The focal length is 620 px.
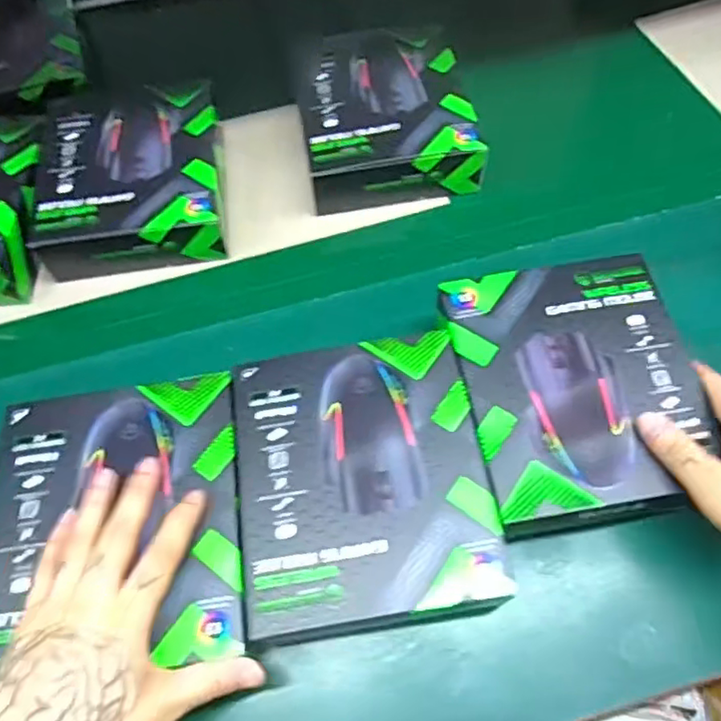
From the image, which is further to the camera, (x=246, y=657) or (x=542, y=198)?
(x=542, y=198)

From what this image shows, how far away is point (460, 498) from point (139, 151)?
412 mm

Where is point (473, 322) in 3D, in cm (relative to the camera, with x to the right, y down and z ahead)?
(8.1, -2.8, 44.4)

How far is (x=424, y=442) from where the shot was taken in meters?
0.41

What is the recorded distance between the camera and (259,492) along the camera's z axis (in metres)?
0.39

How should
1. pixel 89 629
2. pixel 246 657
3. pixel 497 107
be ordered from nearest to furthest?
pixel 89 629 → pixel 246 657 → pixel 497 107

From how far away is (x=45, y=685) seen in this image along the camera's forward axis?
30.4 centimetres

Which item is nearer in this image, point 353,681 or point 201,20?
point 353,681

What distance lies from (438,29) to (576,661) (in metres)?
0.57

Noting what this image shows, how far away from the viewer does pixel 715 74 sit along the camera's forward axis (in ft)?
2.08

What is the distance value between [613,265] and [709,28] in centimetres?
38.9

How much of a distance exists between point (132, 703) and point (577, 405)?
31.6cm

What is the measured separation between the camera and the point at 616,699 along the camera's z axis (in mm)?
377

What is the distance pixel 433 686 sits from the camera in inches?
15.48

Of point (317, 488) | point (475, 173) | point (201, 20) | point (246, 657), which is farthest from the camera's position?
point (201, 20)

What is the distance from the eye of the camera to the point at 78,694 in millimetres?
305

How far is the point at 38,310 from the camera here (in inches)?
21.63

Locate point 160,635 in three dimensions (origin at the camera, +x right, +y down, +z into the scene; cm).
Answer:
(-11.4, 15.7, 35.1)

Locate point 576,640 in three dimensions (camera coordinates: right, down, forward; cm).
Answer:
(13.8, 17.9, 39.3)

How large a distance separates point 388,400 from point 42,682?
0.25 m

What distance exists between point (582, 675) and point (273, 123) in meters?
0.55

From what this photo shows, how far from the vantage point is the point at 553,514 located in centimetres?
38.0

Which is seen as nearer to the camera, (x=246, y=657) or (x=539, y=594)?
(x=246, y=657)
